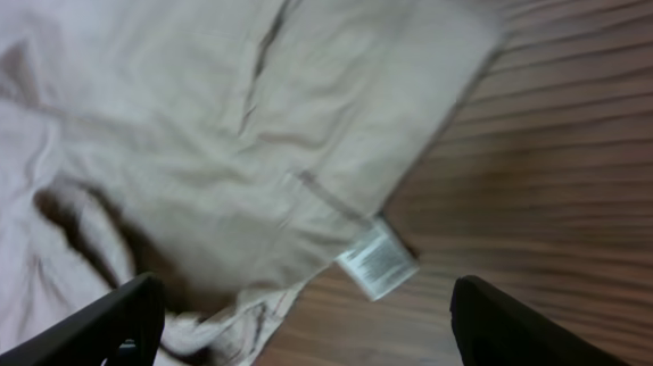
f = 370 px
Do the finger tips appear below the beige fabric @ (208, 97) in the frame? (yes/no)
yes
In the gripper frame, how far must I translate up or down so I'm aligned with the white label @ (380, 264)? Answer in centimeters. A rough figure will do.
7 down
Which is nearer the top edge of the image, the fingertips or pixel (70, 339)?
the fingertips
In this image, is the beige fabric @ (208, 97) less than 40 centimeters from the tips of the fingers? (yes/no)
yes
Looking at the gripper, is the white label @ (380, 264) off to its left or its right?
right
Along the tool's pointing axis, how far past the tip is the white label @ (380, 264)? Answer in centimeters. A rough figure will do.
10
